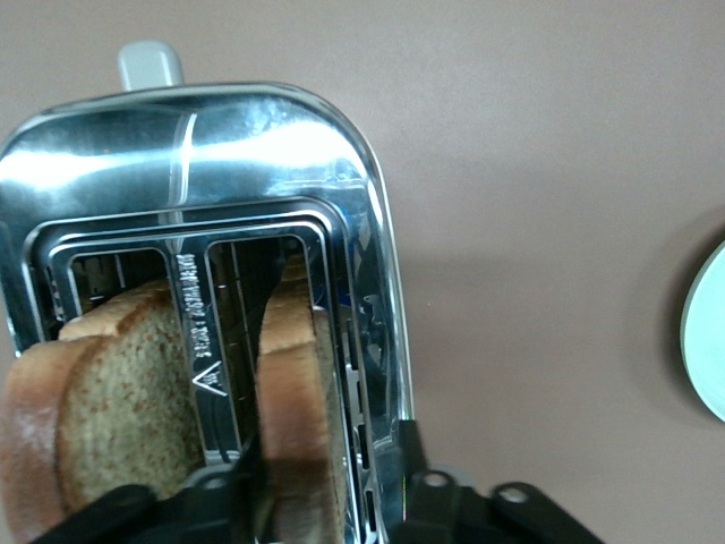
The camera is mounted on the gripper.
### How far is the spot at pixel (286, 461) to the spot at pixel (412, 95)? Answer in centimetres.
27.9

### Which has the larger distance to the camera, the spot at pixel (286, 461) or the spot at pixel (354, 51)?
spot at pixel (354, 51)

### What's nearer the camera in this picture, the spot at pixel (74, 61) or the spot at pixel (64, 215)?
spot at pixel (64, 215)

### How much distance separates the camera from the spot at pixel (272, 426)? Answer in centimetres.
11.9

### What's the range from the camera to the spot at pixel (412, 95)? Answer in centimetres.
32.1

